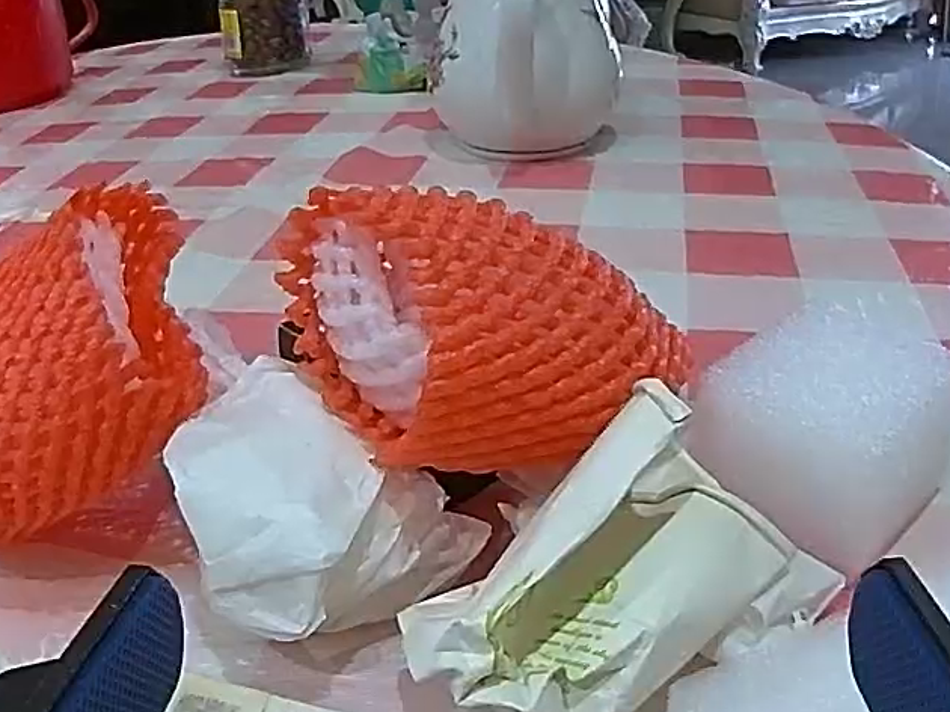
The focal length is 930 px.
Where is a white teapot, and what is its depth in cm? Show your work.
Location: (531, 61)
Edges: (447, 15), (614, 41)
Span in the image = √((614 - 447)² + (41 - 15)²) = 169 px
Real span ≈ 10.8 cm
Depth = focal length · real span / span in the image = 930 · 10.8 / 169 = 59.4 cm
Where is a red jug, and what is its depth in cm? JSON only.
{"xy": [3, 27], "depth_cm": 79.9}
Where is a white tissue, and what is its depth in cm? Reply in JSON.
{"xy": [305, 537], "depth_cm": 20.9}
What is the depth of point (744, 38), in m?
3.87
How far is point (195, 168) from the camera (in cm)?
62.2
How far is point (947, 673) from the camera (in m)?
0.09
